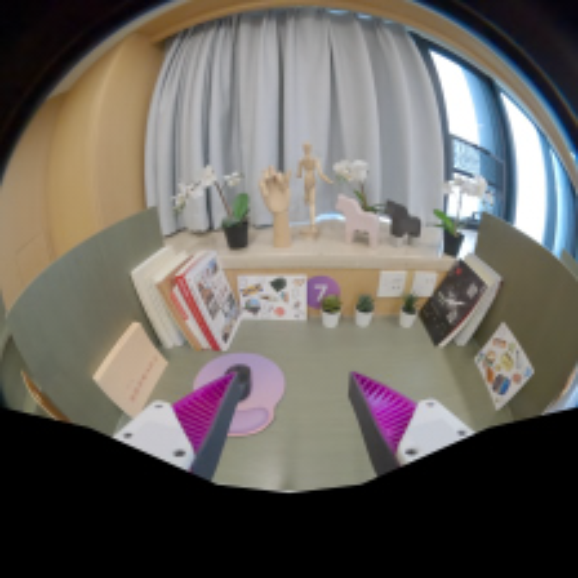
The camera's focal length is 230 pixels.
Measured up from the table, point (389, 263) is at 192 millimeters.
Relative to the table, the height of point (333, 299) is 92 millimeters.
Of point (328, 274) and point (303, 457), point (303, 457) is lower.
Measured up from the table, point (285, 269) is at 167 millimeters.
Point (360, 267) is 176 millimeters above the table.
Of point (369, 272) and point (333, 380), point (333, 380) is lower.
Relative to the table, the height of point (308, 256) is 210 millimeters.
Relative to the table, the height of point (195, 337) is 52 millimeters.
